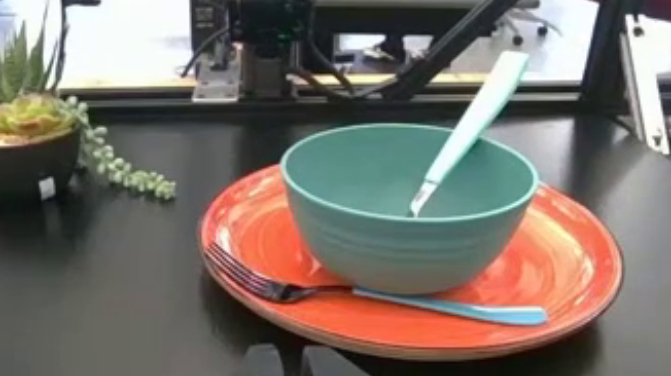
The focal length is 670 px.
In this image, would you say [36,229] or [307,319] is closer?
[307,319]

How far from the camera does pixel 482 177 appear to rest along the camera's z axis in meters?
0.458

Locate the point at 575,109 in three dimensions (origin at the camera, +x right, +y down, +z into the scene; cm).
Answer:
(25.7, -8.2, 78.8)

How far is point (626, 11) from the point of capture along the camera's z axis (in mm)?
751

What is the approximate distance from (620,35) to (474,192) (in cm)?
39.0

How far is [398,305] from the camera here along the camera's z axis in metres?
0.409

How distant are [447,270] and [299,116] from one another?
38.8 centimetres

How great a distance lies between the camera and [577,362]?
1.254 ft

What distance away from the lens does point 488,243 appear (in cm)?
38.7

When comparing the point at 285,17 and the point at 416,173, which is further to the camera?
the point at 285,17

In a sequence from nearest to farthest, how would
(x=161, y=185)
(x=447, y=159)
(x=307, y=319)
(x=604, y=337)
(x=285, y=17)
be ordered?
(x=307, y=319)
(x=604, y=337)
(x=447, y=159)
(x=161, y=185)
(x=285, y=17)

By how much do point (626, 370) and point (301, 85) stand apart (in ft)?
1.644

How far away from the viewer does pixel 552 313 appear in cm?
39.4

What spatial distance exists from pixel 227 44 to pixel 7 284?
485 millimetres

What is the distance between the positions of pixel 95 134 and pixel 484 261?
1.165ft

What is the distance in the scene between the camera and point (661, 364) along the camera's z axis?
1.263 feet

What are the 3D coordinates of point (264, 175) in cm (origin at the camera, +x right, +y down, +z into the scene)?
(-5.7, -0.9, 52.8)

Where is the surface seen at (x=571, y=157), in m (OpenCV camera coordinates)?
(0.214, -0.026, 0.663)

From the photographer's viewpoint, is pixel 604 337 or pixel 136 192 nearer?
pixel 604 337

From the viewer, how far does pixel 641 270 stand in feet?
1.567

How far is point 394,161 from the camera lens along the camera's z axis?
0.493 m

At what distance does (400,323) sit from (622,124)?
466 mm

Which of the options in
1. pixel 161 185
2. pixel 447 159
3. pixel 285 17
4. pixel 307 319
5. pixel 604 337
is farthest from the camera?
pixel 285 17
